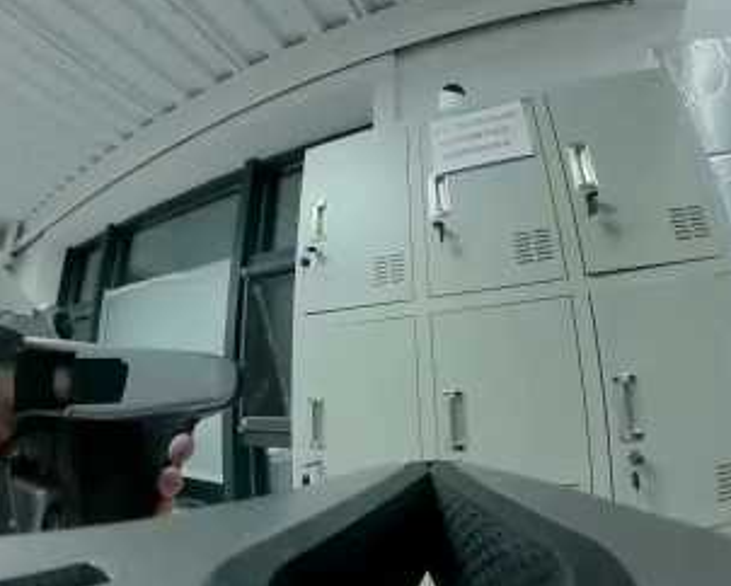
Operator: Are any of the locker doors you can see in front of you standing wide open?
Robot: No, all the locker doors in view are shut.
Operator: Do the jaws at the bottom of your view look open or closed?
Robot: They look closed, as the two dark sides meet at a point in the middle.
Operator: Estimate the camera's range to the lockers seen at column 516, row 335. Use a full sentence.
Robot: The image puts the lockers seen at column 516, row 335 at a depth of 0.59 m.
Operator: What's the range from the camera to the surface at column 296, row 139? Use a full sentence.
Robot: The image puts the surface at column 296, row 139 at a depth of 2.03 m.
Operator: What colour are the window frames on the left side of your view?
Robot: Dark grey or black
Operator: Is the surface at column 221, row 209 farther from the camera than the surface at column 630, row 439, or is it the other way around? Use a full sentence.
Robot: Between the surface at column 221, row 209 and the surface at column 630, row 439, the more distant from the lens is the surface at column 221, row 209.
